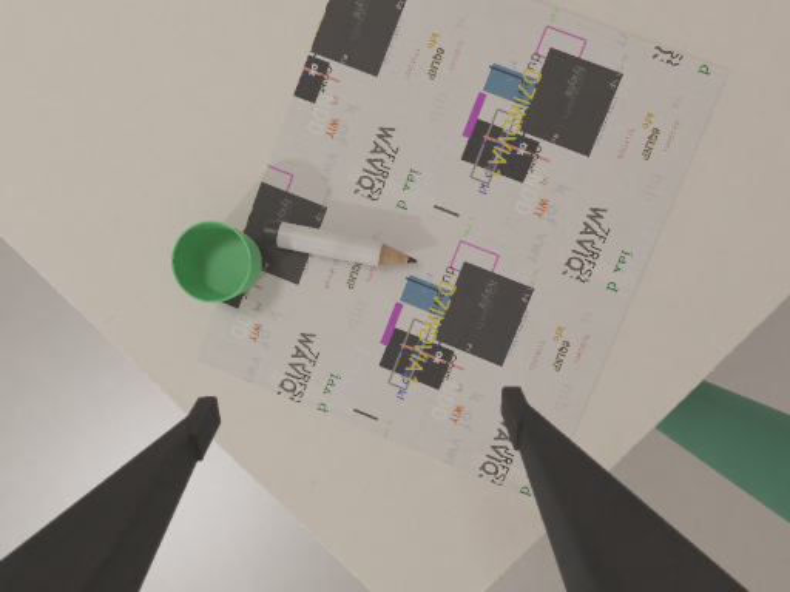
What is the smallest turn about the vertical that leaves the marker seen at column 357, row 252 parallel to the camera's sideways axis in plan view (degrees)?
11

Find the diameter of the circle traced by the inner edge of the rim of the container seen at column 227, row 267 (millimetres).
54

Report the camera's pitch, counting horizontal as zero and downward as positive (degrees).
85

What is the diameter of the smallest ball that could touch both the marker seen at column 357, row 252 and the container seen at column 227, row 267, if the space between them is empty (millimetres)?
7

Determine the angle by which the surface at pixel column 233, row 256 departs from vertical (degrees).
90

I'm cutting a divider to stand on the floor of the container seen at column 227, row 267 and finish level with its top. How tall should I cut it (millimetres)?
31

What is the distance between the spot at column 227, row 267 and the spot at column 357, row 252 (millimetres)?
102

